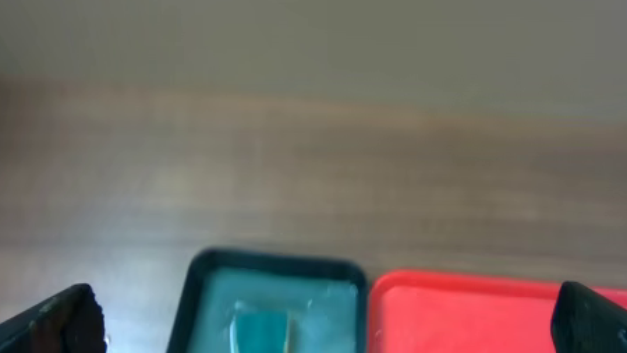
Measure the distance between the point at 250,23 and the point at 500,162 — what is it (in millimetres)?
388

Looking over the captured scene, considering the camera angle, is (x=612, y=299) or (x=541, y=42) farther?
(x=541, y=42)

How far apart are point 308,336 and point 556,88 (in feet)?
1.563

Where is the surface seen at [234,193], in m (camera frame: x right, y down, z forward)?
(-0.100, 0.021, 0.581)

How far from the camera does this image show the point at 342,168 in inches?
23.89

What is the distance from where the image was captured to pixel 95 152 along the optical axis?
617mm

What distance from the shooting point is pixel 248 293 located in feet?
1.647

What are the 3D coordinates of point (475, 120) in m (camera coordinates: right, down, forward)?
(0.241, -0.083, 0.659)

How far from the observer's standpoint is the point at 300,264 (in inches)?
19.71

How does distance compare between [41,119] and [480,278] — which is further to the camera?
[41,119]

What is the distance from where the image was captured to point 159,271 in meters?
0.520

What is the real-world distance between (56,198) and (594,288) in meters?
0.653

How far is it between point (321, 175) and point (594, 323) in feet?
1.712

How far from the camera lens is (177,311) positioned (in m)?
0.453

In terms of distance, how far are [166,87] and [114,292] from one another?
0.323 m

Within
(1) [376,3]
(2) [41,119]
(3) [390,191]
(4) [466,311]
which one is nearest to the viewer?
(4) [466,311]

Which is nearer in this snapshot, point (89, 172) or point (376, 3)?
point (376, 3)

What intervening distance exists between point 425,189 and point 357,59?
0.653 ft

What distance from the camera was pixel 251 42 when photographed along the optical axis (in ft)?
2.002

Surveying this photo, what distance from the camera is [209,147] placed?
2.053 feet

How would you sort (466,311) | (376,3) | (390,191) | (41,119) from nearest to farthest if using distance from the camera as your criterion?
(466,311)
(376,3)
(390,191)
(41,119)

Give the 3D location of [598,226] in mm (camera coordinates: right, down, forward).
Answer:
(358, 63, 557)

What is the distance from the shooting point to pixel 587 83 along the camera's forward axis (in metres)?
0.607
